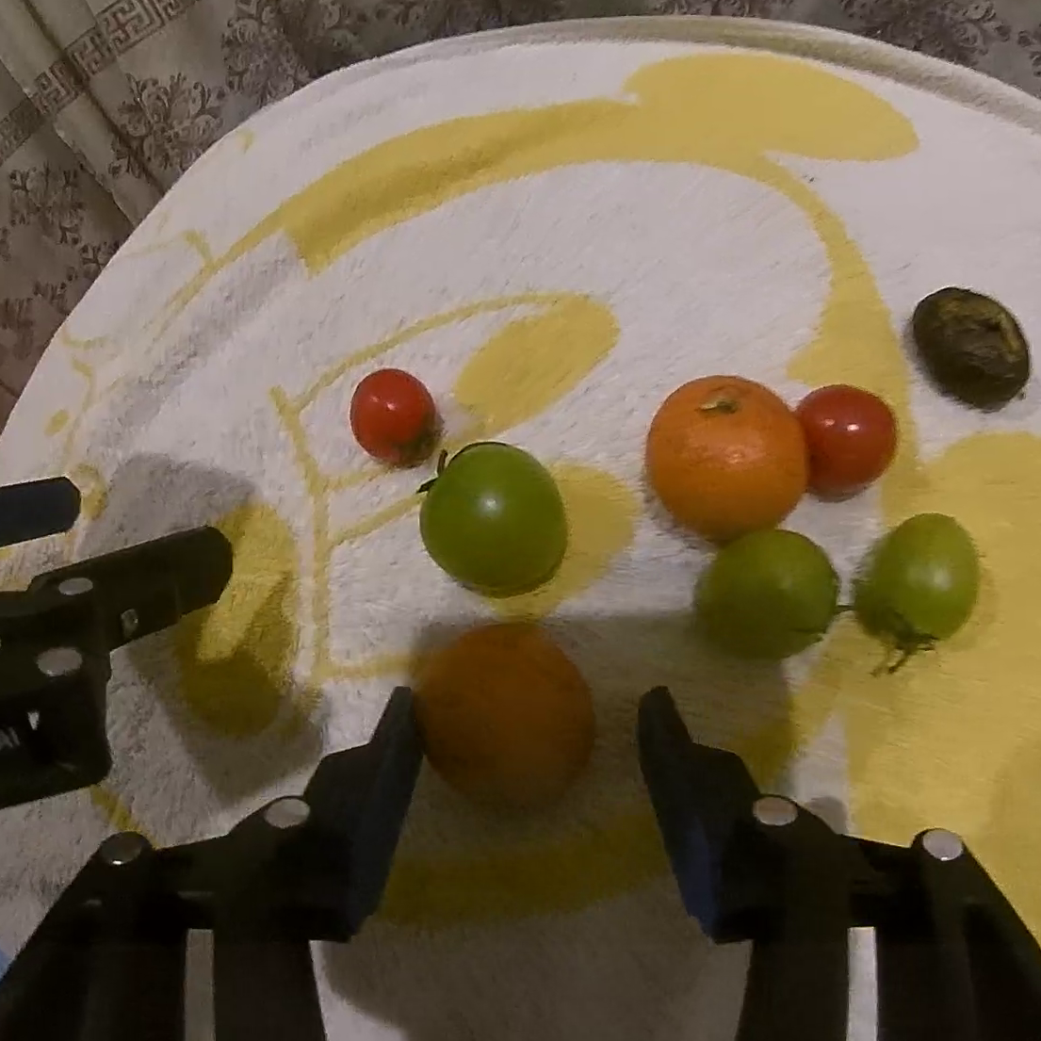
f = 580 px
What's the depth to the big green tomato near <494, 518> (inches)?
Looking through the camera, the big green tomato near <494, 518> is about 5.0 in away.

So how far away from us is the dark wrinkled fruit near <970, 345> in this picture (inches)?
Along the camera's viewing axis, the dark wrinkled fruit near <970, 345> is 4.7 in out.

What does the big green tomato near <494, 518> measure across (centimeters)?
The real-world width of the big green tomato near <494, 518> is close to 3.4 cm.

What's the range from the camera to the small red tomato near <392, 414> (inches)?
In camera coordinates, the small red tomato near <392, 414> has a depth of 6.0 in.

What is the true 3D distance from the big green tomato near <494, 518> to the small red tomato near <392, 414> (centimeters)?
The actual distance between the big green tomato near <494, 518> and the small red tomato near <392, 414> is close to 5.0 cm.

